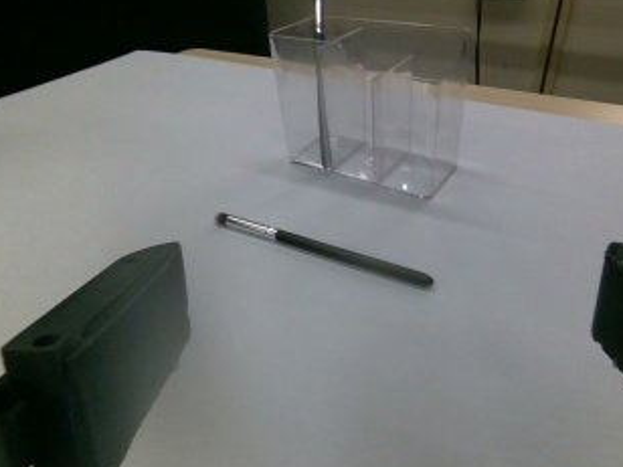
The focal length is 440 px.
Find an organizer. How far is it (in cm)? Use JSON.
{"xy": [413, 118], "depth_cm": 27.4}
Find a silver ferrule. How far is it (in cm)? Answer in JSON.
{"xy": [239, 225], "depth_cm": 29.1}
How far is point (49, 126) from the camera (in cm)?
44.8
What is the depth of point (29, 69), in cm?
86.4
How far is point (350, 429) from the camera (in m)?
0.181
